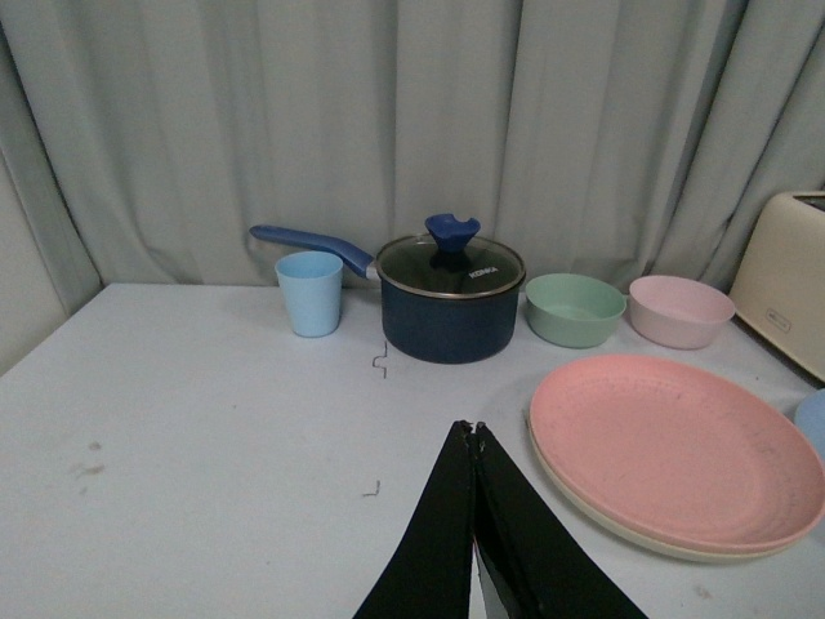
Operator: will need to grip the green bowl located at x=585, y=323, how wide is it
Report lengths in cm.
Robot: 11.4 cm, roughly.
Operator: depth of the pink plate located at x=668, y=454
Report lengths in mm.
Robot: 444 mm.
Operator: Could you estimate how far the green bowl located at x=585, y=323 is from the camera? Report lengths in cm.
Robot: 57.0 cm from the camera.
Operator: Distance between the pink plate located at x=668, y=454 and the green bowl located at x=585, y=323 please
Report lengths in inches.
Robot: Close to 6.7 in.
